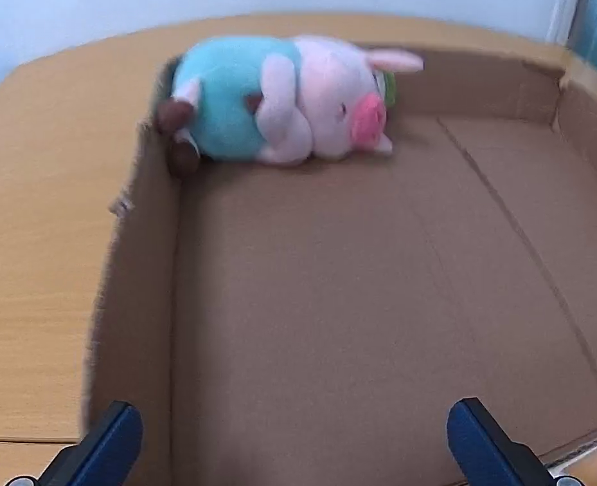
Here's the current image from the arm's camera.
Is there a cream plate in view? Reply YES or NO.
NO.

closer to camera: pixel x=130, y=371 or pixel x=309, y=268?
Pixel x=130, y=371.

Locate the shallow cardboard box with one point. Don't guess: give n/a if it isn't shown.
x=138, y=243

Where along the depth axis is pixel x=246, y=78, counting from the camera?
0.253 metres.

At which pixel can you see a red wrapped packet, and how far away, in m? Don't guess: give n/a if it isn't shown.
n/a

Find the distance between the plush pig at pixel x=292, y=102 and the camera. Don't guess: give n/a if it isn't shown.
0.265 metres.

